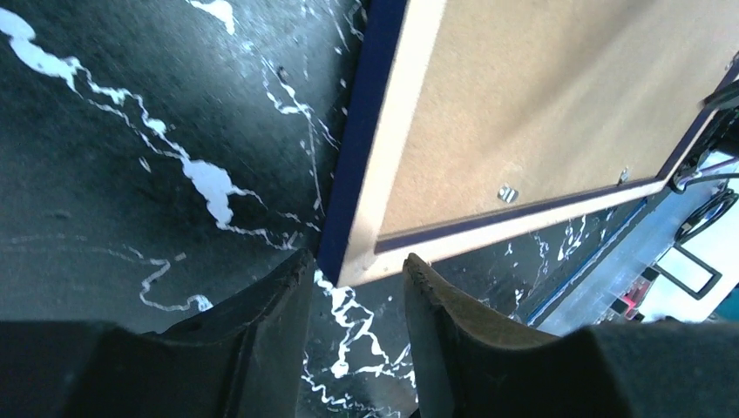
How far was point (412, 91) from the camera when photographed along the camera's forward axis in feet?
0.415

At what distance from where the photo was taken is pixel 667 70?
0.281 metres

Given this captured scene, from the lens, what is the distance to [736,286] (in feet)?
6.334

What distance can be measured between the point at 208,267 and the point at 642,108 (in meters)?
0.330

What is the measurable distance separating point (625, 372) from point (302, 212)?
12.9 cm

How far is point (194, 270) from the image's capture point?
5.35 inches

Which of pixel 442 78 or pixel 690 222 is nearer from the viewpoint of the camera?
pixel 442 78

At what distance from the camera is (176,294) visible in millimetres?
137

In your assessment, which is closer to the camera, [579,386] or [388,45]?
[579,386]

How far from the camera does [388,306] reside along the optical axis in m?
0.233

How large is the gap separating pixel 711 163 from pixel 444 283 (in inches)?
25.03

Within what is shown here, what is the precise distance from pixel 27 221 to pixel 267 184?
0.067 meters

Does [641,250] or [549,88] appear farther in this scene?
[641,250]

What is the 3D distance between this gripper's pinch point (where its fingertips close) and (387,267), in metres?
0.030

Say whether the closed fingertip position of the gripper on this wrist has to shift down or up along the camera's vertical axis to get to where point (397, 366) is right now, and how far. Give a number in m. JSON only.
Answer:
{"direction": "down", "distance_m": 0.103}

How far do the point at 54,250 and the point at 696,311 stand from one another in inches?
101.62

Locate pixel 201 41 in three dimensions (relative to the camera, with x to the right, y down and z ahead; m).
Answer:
(-0.042, -0.045, 0.098)

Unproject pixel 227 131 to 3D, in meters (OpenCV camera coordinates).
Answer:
(-0.041, -0.025, 0.116)

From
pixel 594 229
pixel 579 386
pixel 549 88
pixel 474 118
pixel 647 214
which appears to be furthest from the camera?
pixel 647 214

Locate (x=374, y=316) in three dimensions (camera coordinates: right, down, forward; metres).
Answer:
(0.007, 0.064, 0.231)

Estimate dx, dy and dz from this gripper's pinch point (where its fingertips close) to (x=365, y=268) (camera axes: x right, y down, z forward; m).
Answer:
(0.004, 0.007, 0.015)

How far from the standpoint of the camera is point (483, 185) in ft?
0.668

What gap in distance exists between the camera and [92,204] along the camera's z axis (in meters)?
0.104

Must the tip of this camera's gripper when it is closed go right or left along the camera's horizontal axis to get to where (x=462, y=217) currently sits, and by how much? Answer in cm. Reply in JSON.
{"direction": "right", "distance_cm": 5.8}

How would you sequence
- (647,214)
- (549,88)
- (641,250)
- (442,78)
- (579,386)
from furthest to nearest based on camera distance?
(641,250) > (647,214) > (549,88) > (442,78) > (579,386)

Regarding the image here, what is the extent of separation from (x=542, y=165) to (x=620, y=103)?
0.083m

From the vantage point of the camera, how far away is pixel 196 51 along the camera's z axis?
9.9 centimetres
